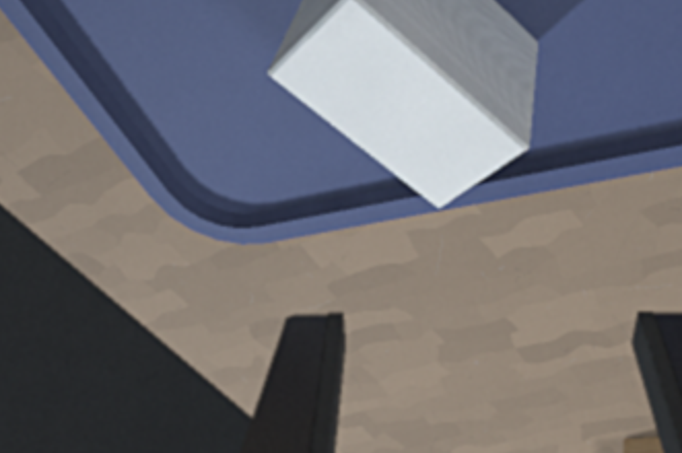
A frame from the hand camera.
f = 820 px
So is the block seen at 411,58 left of the fingers, or right of them? Reply in plain English.

To reach the block seen at 411,58, the hand has to go left.

Does the TCP fall short of the spot at pixel 489,279 after 22 centimeters along its heading?

no

How far off is the block seen at 411,58 from whoever took this picture? Reply in plain English.

Looking through the camera, the block seen at 411,58 is about 18.2 centimeters away.

